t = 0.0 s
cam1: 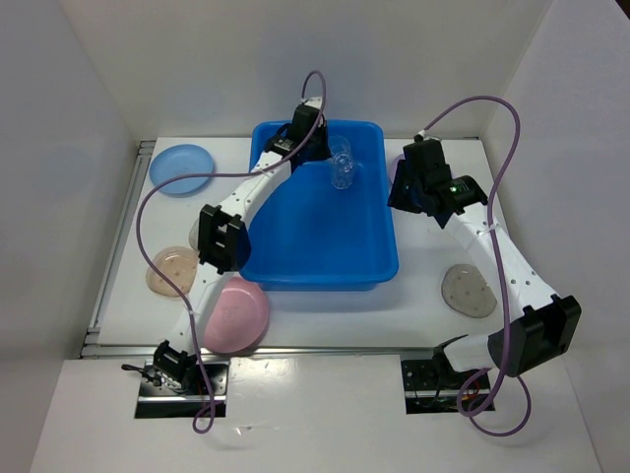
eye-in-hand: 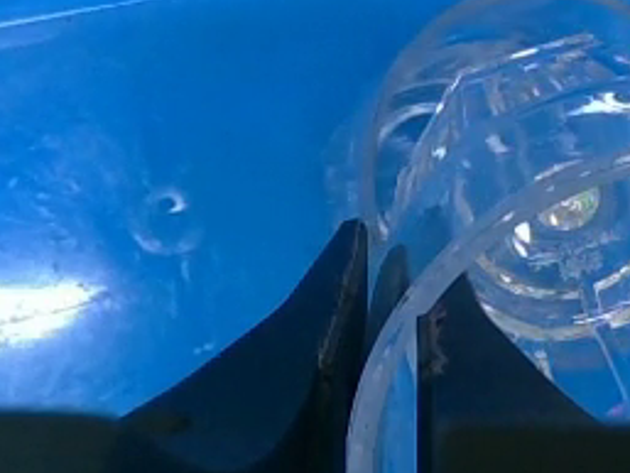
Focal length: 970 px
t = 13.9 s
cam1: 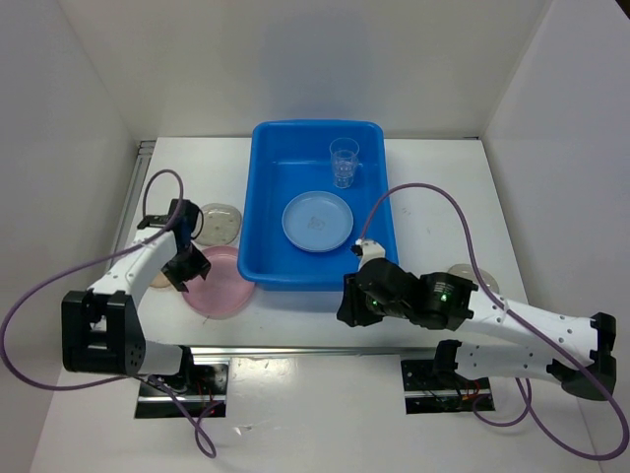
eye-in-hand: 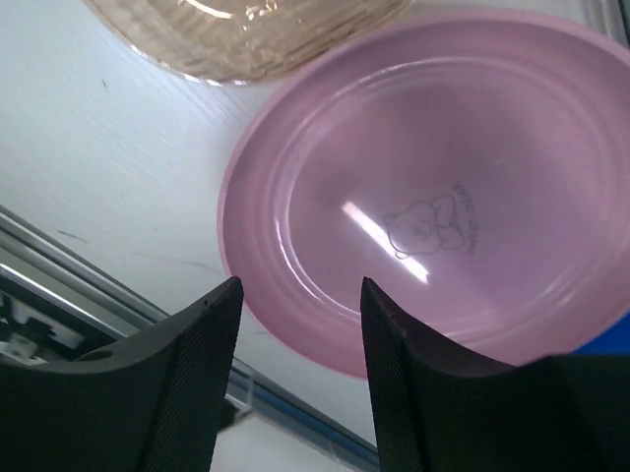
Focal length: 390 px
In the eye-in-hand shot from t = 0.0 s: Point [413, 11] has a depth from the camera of 27.8 centimeters.
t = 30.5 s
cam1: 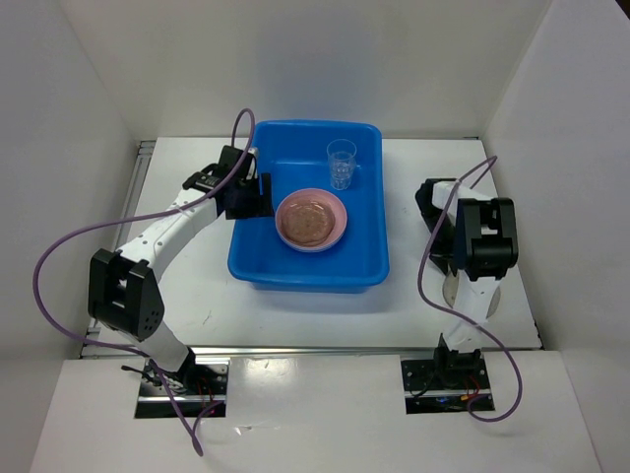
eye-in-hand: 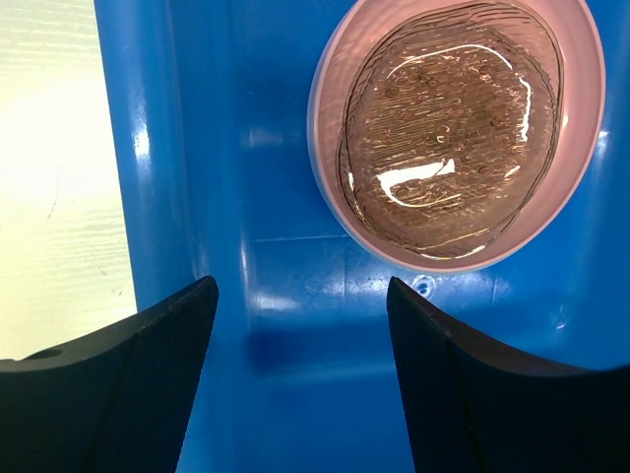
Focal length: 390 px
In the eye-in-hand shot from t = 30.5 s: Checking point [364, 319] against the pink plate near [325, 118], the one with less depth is the pink plate near [325, 118].
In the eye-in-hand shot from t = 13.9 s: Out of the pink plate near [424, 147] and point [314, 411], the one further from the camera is point [314, 411].
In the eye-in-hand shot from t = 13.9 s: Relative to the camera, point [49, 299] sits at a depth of 25.1 centimeters.
